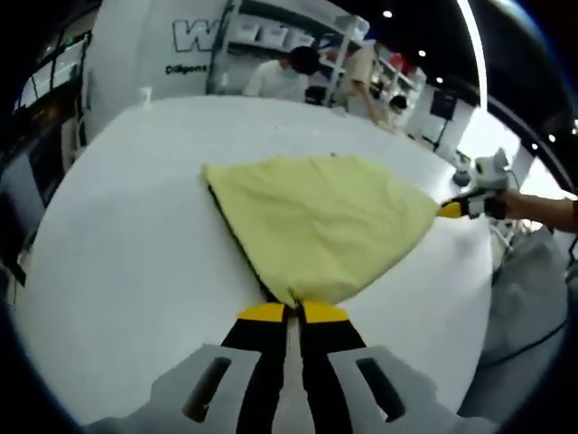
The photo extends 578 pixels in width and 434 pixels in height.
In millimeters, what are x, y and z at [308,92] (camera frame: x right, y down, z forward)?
(206, -1735, 2288)

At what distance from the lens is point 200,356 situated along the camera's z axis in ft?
0.16

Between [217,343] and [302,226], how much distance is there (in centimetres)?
12.5

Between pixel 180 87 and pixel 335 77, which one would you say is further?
pixel 335 77

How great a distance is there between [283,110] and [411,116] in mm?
4965

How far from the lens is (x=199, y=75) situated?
168.7 cm

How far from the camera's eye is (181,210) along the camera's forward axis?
0.575ft

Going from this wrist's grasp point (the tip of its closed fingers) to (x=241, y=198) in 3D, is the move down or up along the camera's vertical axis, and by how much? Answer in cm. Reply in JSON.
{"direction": "up", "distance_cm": 7.0}

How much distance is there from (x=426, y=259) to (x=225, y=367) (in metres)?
0.26

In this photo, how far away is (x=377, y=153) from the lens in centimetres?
53.5

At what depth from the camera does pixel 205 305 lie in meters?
0.12

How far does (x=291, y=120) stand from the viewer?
55.5 centimetres

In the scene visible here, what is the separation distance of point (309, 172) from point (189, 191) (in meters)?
0.17

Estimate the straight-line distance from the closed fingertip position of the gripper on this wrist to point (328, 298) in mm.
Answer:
32

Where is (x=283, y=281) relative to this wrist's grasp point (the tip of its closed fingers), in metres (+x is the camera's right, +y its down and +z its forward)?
(-0.005, -0.004, 0.008)

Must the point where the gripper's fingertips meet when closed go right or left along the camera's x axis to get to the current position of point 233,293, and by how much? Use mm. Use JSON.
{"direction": "left", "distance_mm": 42}

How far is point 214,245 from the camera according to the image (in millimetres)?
156

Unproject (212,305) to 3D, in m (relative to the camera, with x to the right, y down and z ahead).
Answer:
(-0.057, 0.062, 0.118)

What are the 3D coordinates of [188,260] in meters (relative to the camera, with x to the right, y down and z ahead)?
(-0.086, 0.036, 0.138)

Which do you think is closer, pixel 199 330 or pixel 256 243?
pixel 199 330

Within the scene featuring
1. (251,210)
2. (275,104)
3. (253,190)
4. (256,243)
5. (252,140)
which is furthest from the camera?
(275,104)

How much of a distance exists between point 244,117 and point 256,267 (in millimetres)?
476

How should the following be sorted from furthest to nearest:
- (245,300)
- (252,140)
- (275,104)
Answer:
(275,104), (252,140), (245,300)

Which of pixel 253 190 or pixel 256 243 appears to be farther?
pixel 253 190

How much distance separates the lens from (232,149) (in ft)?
0.99

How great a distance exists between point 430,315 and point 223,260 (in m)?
0.21

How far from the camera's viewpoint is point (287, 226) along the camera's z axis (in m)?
0.18
